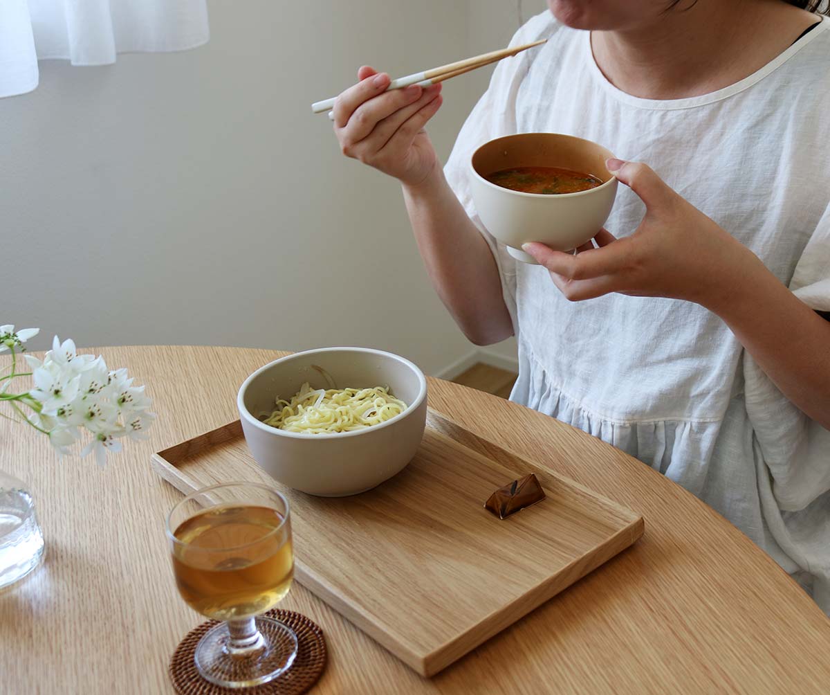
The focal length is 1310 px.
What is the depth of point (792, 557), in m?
1.221
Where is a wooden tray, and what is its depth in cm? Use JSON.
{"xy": [428, 540], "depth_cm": 101.2}
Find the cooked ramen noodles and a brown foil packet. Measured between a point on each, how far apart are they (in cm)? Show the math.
Cooked ramen noodles: pixel (335, 410), depth ≈ 108.5 cm
Brown foil packet: pixel (514, 496), depth ≈ 104.2 cm
Offset across the image ≈ 16.0 cm
Depth offset = 108.5 - 104.2 = 4.3 cm
Straight-line distance = √(offset across the image² + depth offset²) = √(16.0² + 4.3²) = 16.6 cm
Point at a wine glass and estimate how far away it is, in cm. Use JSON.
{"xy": [235, 579], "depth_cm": 85.8}
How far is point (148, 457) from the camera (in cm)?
113.3
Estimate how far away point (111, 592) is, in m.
0.964
